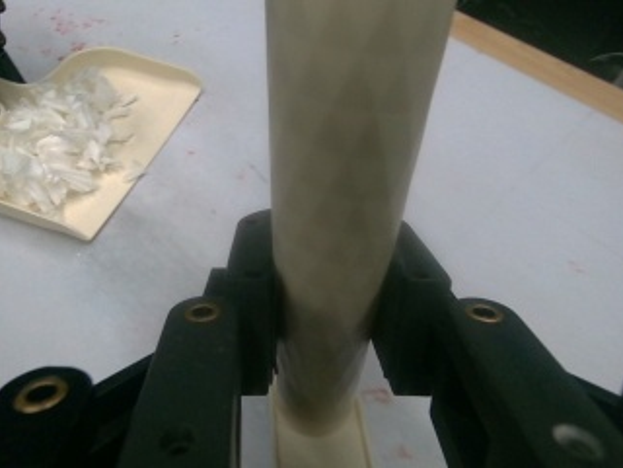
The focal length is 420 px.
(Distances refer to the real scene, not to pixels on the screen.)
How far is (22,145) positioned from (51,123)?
26 mm

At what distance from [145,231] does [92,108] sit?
129 mm

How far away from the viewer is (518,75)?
1.381ft

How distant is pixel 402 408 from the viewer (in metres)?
0.208

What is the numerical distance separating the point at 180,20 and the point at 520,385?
0.460m

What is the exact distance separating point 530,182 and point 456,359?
30.4 cm

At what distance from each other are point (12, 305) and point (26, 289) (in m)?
0.011

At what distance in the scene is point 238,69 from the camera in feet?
1.242

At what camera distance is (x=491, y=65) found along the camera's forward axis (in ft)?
1.402

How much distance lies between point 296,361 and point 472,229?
23.1cm

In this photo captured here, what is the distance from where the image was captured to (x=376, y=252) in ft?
0.250

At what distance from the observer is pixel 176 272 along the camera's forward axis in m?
0.248

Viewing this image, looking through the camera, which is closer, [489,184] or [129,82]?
[489,184]

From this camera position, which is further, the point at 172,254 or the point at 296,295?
the point at 172,254

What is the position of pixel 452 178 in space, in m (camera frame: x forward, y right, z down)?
(0.324, 0.105, -0.042)

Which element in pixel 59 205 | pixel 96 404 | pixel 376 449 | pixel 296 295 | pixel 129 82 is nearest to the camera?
pixel 96 404

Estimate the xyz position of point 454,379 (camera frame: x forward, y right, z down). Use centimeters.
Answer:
(7.2, 2.4, 2.4)

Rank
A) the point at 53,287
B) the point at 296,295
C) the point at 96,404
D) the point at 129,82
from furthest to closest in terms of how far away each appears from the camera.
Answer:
the point at 129,82 → the point at 53,287 → the point at 296,295 → the point at 96,404

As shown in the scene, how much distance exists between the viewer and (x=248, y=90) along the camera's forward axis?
0.360 m

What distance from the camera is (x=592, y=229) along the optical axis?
309mm

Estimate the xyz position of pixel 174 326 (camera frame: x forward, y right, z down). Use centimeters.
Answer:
(6.7, -2.2, 1.5)

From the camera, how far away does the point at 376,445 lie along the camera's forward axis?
0.649 feet

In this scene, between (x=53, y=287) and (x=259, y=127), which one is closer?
(x=53, y=287)
